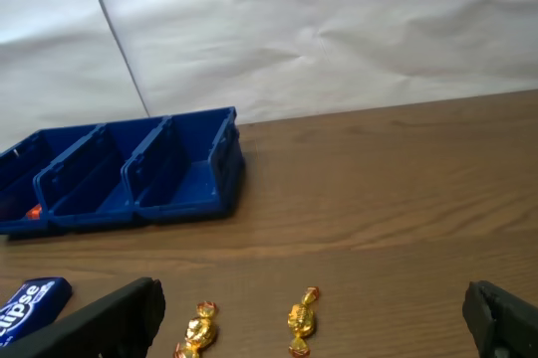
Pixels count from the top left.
> Is the gold candy @ column 302, row 324's pixel column index in the image lower than the blue pack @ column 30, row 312's?
no
> After mirroring the image left-to-right, would the blue pack sit to the left or right of the gold candy @ column 302, row 324?
right
